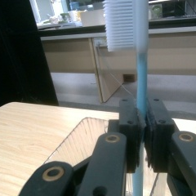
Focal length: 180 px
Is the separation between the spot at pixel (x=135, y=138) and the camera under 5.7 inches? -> Yes
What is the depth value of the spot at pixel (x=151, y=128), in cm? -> About 7.7 centimetres from the camera.
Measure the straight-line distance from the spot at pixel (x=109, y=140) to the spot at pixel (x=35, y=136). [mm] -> 383 millimetres
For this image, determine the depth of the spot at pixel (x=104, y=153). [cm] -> Looks like 6.2 centimetres.
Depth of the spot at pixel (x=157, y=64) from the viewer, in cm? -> That's 141.1 centimetres.
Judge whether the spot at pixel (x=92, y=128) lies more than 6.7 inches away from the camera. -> Yes
